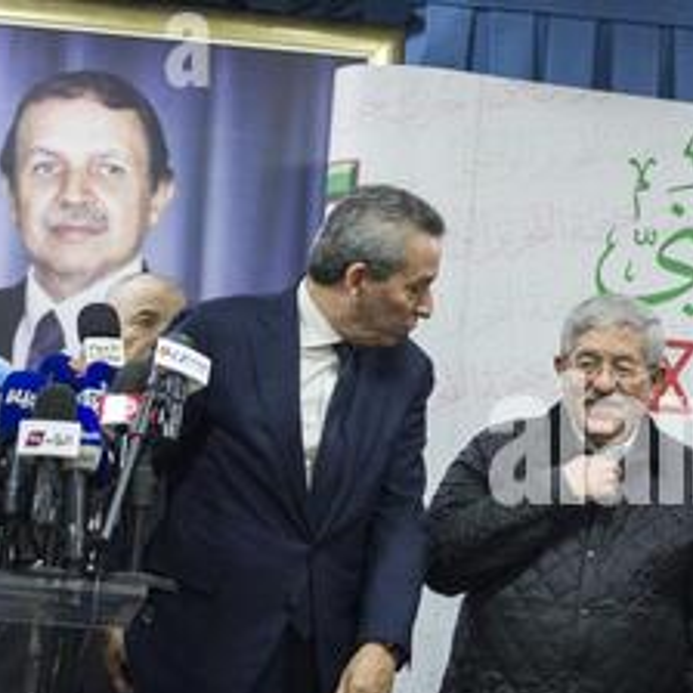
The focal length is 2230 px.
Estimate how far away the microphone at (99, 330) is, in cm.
337.5
